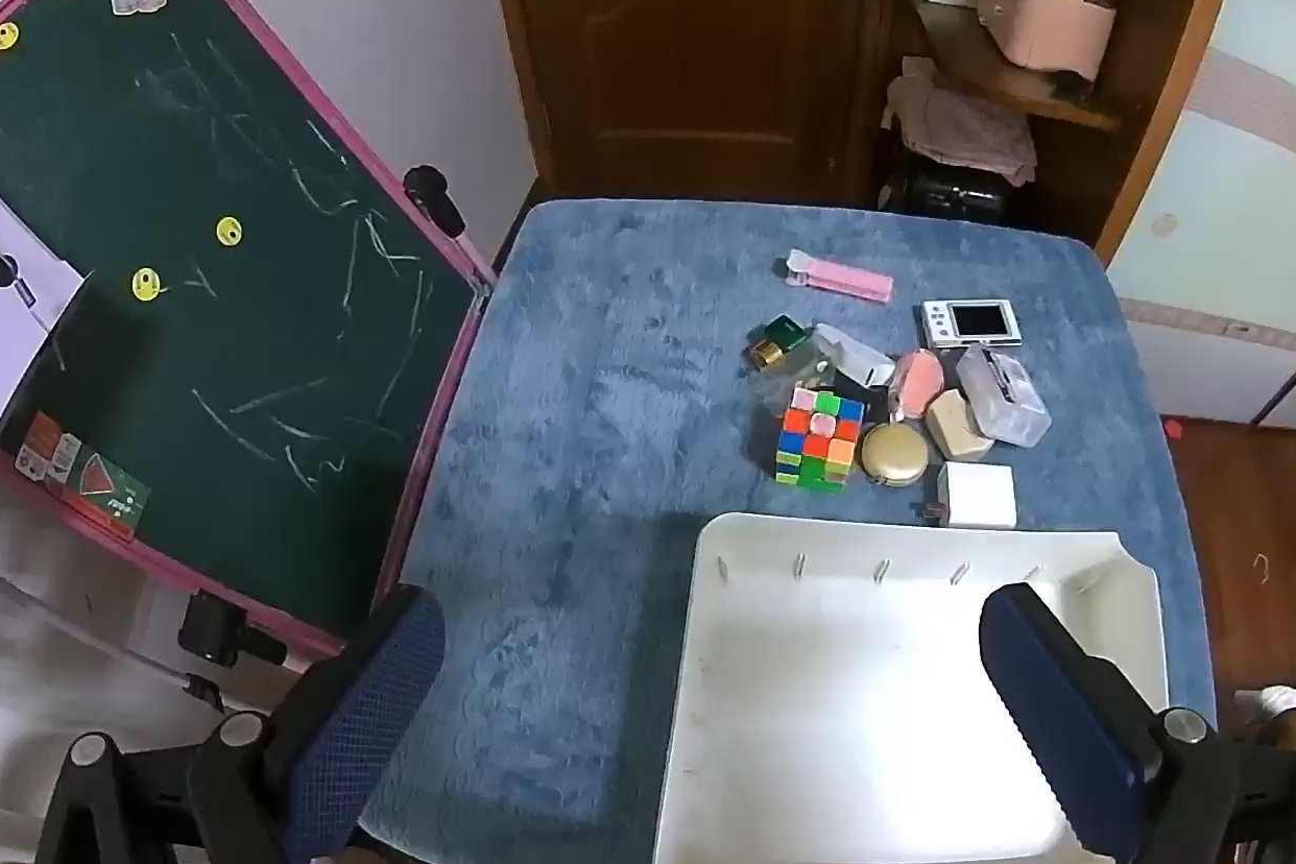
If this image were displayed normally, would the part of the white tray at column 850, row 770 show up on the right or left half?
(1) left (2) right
(2)
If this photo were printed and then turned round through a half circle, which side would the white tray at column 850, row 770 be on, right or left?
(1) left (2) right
(1)
